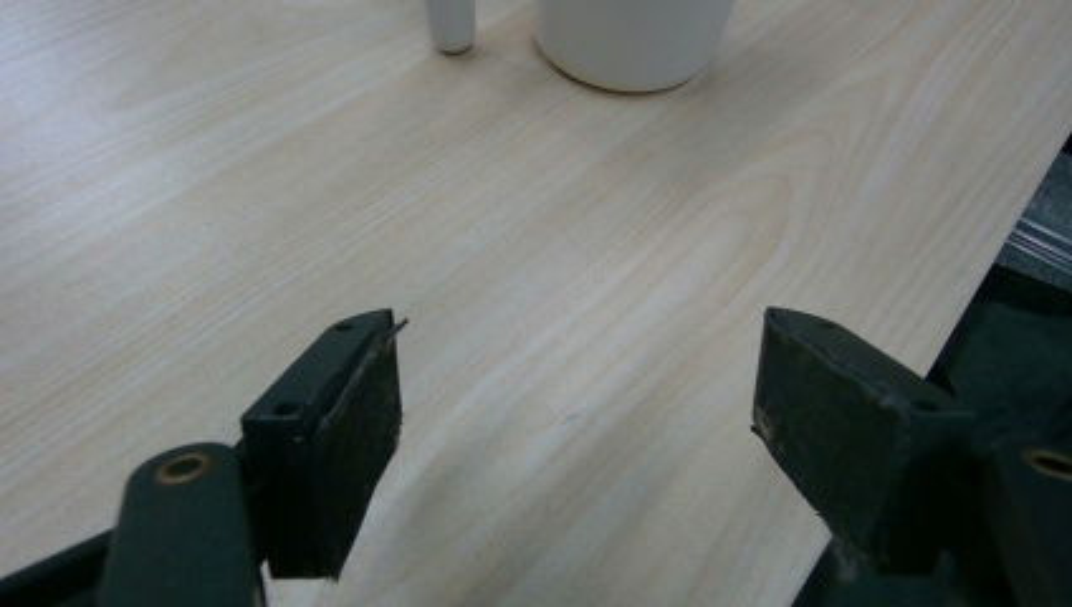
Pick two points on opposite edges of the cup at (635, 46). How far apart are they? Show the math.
True size ≈ 6.3 cm
Edge pixels: (539, 46), (716, 46)
Size in pixels = 716 - 539 = 177 px
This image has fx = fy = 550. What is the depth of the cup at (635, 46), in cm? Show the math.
Distance = focal length · true size / size in pixels = 550 · 6.3 / 177 = 19.6 cm
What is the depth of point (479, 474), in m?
0.125
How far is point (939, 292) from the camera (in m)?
0.159
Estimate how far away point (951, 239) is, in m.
0.170
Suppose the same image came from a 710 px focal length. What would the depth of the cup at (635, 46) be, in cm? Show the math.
Distance = focal length · true size / size in pixels = 710 · 6.3 / 177 = 25.3 cm
